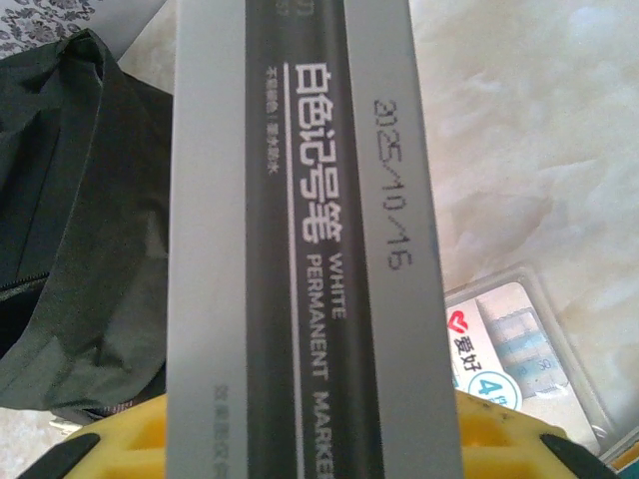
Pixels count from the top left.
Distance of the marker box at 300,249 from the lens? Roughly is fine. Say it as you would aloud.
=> Six centimetres
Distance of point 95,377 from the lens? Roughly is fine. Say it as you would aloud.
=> Twenty-nine centimetres
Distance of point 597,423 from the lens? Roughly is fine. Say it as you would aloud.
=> Sixteen centimetres
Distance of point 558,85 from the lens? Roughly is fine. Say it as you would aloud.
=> Nineteen centimetres
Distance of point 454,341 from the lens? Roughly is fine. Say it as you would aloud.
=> Nineteen centimetres
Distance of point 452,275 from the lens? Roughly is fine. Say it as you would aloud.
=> Twenty centimetres
